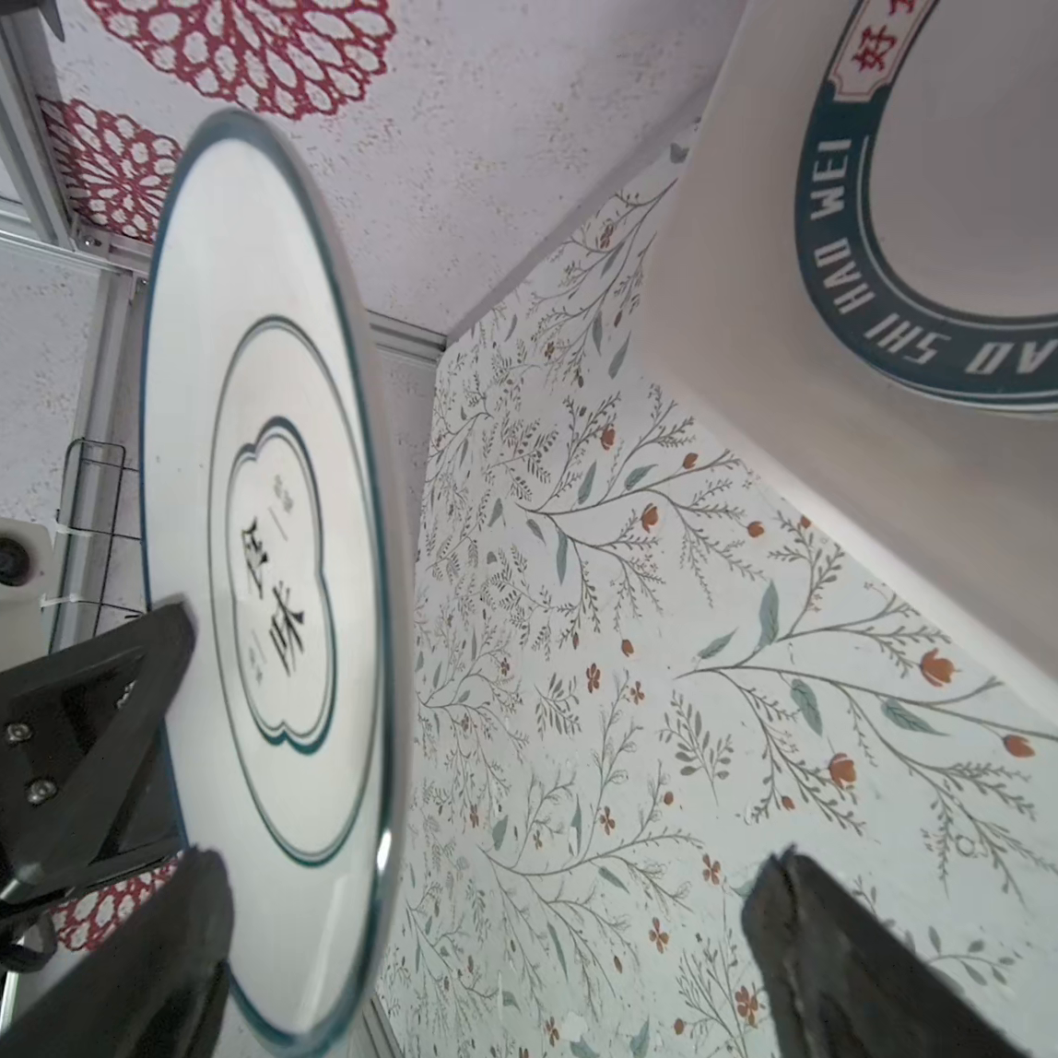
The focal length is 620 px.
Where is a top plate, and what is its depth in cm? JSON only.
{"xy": [273, 532], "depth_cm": 15.4}
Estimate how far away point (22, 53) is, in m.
0.44
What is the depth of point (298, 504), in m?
0.14
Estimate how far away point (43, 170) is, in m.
0.54
